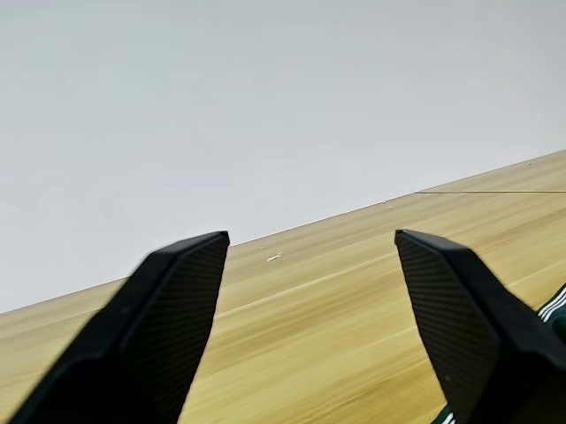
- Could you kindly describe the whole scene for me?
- Two gripper fingers reach up from the bottom of the view over a light wood-grain surface, with a plain pale area behind it. The surface is mostly bare, apart from a tiny pale mark. At the lower right edge, something dark with white stripes is partly in view behind one finger.
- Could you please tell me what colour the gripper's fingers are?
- The gripper's fingers are black.
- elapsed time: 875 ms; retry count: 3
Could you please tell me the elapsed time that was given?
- 875 ms
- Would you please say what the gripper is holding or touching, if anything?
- Nothing that can be seen.
- What distance separates the plain pale wall near (266, 88) from the camera, in cm? Write numbers in words.
- Fifty-three centimetres
